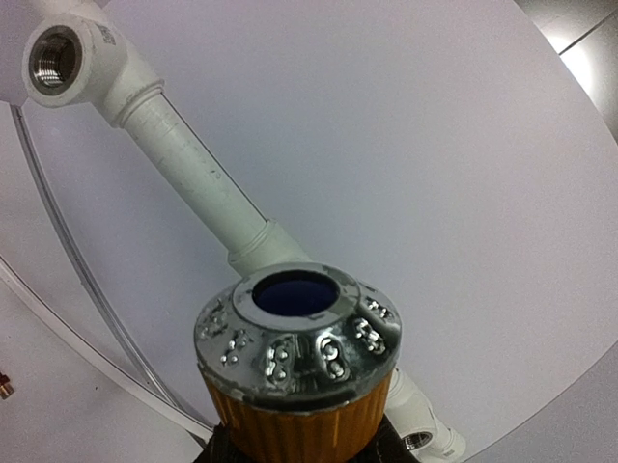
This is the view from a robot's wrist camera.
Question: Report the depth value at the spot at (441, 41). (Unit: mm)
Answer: 439 millimeters.

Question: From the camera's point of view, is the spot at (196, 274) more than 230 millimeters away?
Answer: Yep.

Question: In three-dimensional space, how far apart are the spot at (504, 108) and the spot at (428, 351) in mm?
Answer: 399 millimeters.

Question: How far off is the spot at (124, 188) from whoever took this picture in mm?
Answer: 529 millimeters.

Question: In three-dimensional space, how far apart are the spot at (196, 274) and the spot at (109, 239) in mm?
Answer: 190 millimeters.

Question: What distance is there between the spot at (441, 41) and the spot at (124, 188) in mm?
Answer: 590 millimeters.

